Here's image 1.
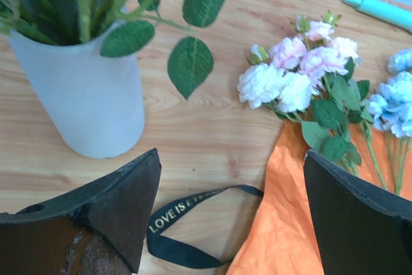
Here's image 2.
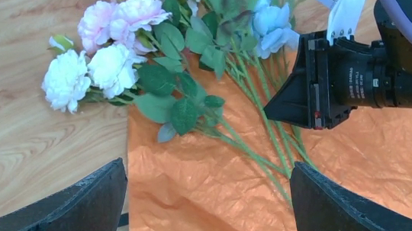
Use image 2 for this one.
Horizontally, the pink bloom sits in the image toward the left.
